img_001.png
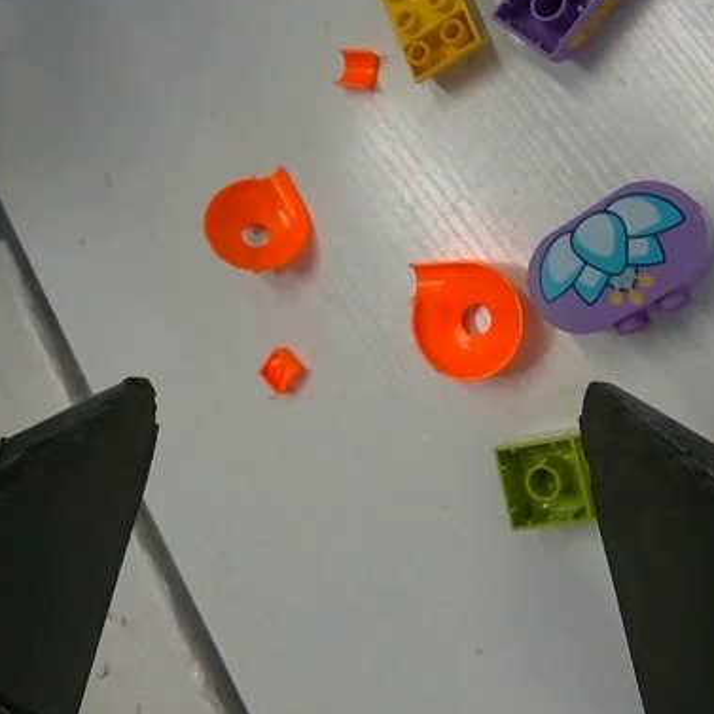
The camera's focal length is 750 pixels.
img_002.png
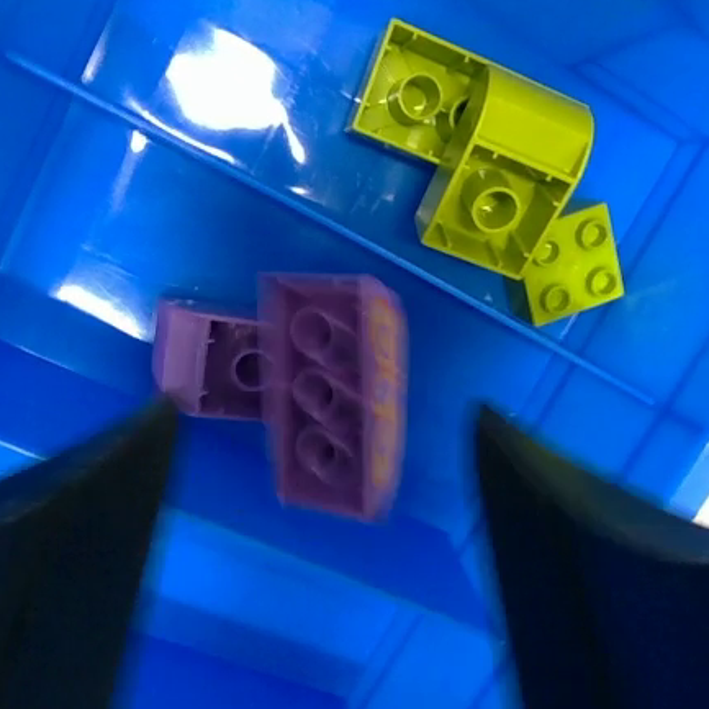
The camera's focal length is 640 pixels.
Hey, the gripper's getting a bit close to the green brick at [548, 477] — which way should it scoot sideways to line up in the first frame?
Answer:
right
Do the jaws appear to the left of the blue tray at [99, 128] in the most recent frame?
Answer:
no
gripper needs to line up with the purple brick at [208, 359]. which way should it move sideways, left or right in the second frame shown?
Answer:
left
